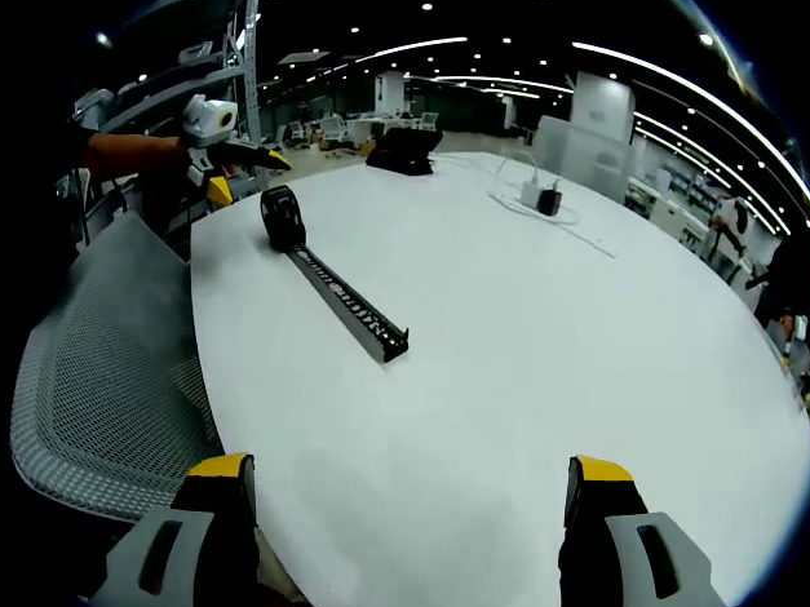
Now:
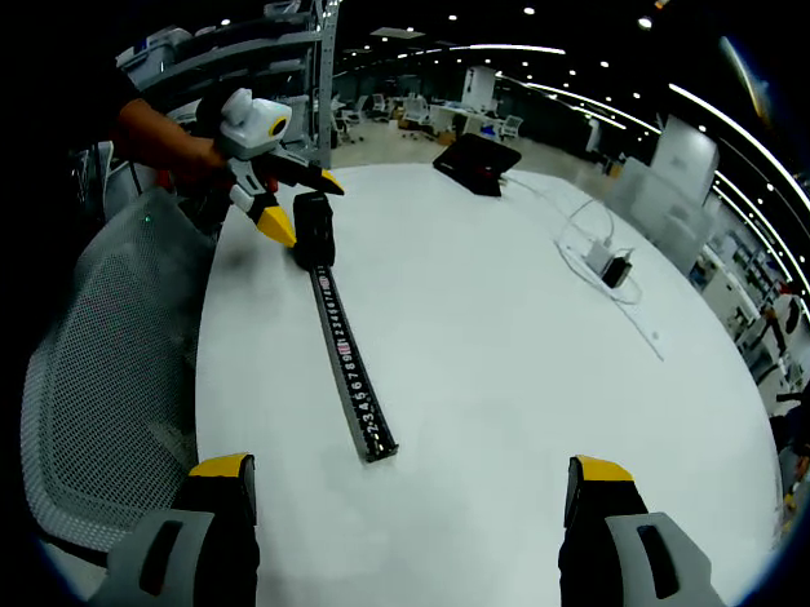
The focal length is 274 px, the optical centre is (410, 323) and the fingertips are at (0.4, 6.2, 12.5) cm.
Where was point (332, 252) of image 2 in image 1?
[303, 235]
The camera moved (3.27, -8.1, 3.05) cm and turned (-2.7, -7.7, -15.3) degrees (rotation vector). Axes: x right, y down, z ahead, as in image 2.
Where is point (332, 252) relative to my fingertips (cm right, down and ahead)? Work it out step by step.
Match in image 1: (303, 235)
Lens distortion: too large to triangulate
Depth by eye ≈ 31.8 cm
Right of the camera ≈ -9.5 cm
Down from the camera ≈ -8.6 cm
Offset = (right, down, depth) − fingertips = (-9.5, -8.6, 31.8) − (0.4, 6.2, 12.5) = (-9.9, -14.8, 19.3) cm
If I closed now, would that point be between the fingertips? no
